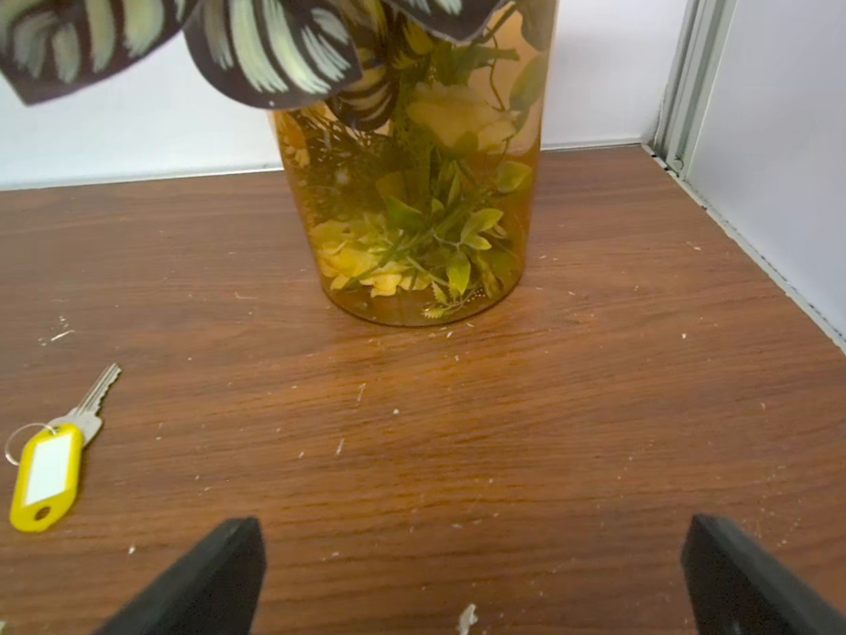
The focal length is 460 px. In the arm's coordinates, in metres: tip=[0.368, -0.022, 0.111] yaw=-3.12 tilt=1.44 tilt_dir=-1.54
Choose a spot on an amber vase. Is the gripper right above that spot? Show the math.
Amber vase: at (417, 189)
Going straight down, the gripper lands: below the picture
Error right in the picture: about -0.027 m
Error up in the picture: about 0.171 m
Picture right, in the arm's axes = (cos(yaw), sin(yaw)) = (cos(-3.12), sin(-3.12)) = (-1.000, -0.022)
Picture up, in the arm's axes = (-sin(yaw), cos(yaw)) = (0.022, -1.000)
Move = error right * picture right + error up * picture up = -0.027 * (-1.000, -0.022) + 0.171 * (0.022, -1.000) = (0.031, -0.170) m
New position = tip + move = (0.368, -0.022) + (0.031, -0.170) = (0.399, -0.192) m
Length of the move = sqrt(0.031^2 + (-0.170)^2) = 0.173 m
Lined up (within 0.02 m)? 0.173 >= 0.02, so no
